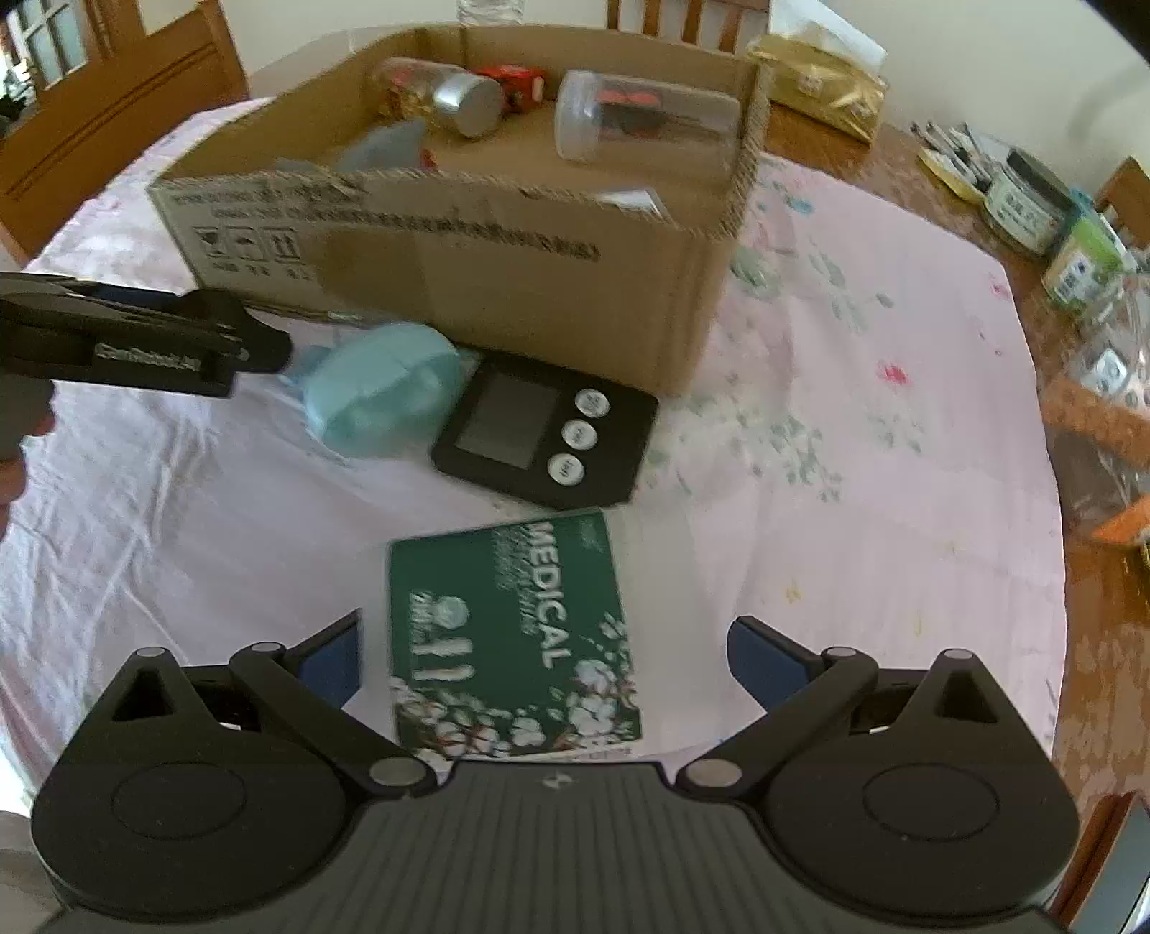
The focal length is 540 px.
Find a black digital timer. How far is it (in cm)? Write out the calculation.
Location: (540, 432)
Edges: (456, 407), (640, 462)
Span in the image = √((640 - 456)² + (462 - 407)²) = 192 px
True span ≈ 6.7 cm
Distance from the camera = focal length · true span / span in the image = 540 · 6.7 / 192 = 18.8 cm
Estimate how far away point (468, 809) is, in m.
0.050
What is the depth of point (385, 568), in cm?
16.5
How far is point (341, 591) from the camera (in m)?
0.160
